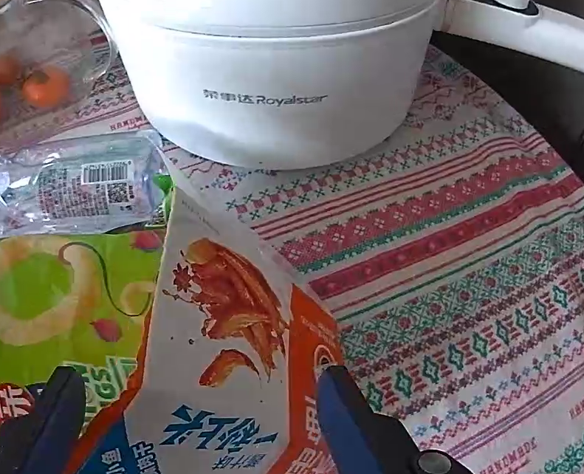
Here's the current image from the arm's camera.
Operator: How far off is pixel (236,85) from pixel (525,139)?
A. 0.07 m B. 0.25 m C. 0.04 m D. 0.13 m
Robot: B.
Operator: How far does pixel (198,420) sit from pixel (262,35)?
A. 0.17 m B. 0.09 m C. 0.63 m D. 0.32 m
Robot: A.
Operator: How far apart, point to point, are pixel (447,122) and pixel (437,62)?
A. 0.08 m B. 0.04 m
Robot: A.
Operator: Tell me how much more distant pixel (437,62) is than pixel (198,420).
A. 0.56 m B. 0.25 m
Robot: B.
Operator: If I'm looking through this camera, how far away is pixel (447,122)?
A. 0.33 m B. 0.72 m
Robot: A.
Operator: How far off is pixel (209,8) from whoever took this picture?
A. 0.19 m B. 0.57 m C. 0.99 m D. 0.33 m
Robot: A.
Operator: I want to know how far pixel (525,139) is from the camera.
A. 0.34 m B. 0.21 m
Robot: A.
